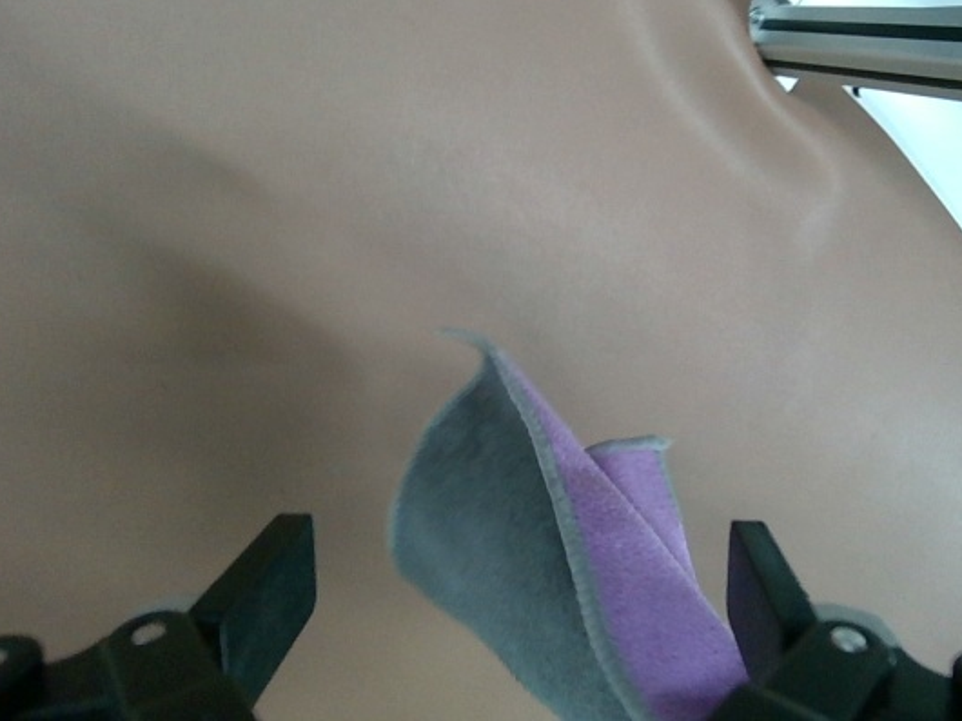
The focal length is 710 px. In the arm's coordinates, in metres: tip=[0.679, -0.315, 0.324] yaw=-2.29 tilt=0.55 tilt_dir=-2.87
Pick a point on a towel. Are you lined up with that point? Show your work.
Towel: at (547, 540)
Where the gripper would land: (308, 226)
Error right in the image ≈ 0.022 m
Error up in the image ≈ -0.030 m
Image right, in the arm's axes = (cos(yaw), sin(yaw)) = (cos(-2.29), sin(-2.29)) = (-0.659, -0.752)
Image up, in the arm's axes = (-sin(yaw), cos(yaw)) = (0.752, -0.659)
Move = error right × image right + error up × image up = 0.022 × (-0.659, -0.752) + (-0.030) × (0.752, -0.659) = (-0.037, 0.003) m
Target = tip + move = (0.679, -0.315) + (-0.037, 0.003) = (0.642, -0.312) m
Length of the move = √((-0.037)² + 0.003²) = 0.037 m
Lined up (within 0.02 m)? 0.037 ≥ 0.02, so no
